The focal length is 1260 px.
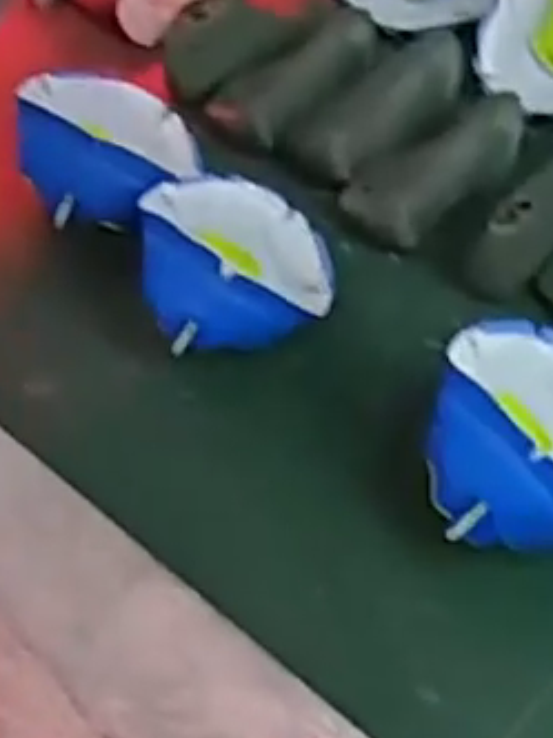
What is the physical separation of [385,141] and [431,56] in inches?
3.66

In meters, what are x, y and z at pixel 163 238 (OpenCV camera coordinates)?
(-0.067, -0.077, 0.734)

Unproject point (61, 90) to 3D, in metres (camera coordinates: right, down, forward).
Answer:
(-0.153, -0.198, 0.878)

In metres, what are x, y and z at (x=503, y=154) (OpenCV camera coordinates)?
(0.151, -0.144, 0.847)

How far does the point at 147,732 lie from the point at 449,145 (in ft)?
1.454

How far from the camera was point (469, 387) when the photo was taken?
2.184 ft

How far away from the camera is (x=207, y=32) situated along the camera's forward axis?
0.905 m

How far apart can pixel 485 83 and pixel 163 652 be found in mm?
500

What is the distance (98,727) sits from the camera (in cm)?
61.0

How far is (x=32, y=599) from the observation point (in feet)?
2.140

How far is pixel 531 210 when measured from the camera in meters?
0.790

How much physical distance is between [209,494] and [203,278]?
0.126 m

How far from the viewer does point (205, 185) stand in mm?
827

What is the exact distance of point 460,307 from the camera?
32.37 inches

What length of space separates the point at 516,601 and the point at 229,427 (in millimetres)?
190

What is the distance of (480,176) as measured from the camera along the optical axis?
840 mm

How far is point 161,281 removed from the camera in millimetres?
739
